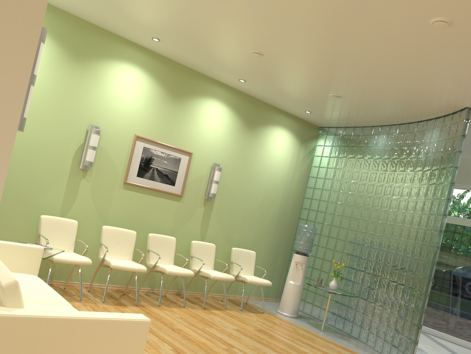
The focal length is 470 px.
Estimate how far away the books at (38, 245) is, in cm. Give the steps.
Edges: (19, 242), (51, 250)
Actual size ≈ 34.4 cm
Apparent size = √((51 - 19)² + (250 - 242)²) = 33 px
Distance from the camera = focal length · actual size / apparent size = 470 · 34.4 / 33 = 489.9 cm
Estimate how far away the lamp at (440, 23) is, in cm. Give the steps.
Edges: (430, 22), (451, 22)
Actual size ≈ 17.2 cm
Apparent size = 451 - 430 = 21 px
Distance from the camera = focal length · actual size / apparent size = 470 · 17.2 / 21 = 385.0 cm
